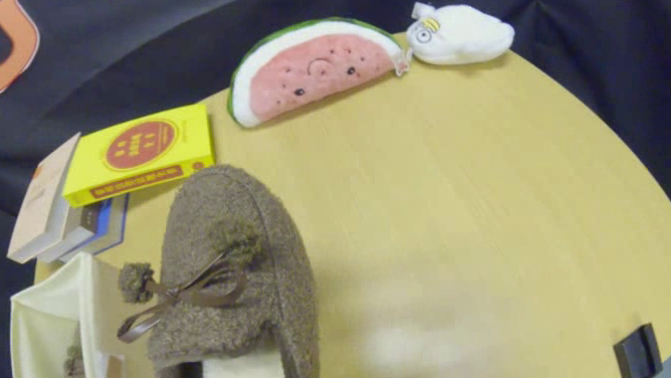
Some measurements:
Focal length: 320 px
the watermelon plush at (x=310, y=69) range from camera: 0.466 m.
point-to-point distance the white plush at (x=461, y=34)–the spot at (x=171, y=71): 0.613 m.
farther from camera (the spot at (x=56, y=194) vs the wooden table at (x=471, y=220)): The spot at (x=56, y=194).
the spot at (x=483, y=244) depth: 0.332 m.
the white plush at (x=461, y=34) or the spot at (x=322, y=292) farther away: The white plush at (x=461, y=34).
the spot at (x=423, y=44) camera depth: 0.502 m.
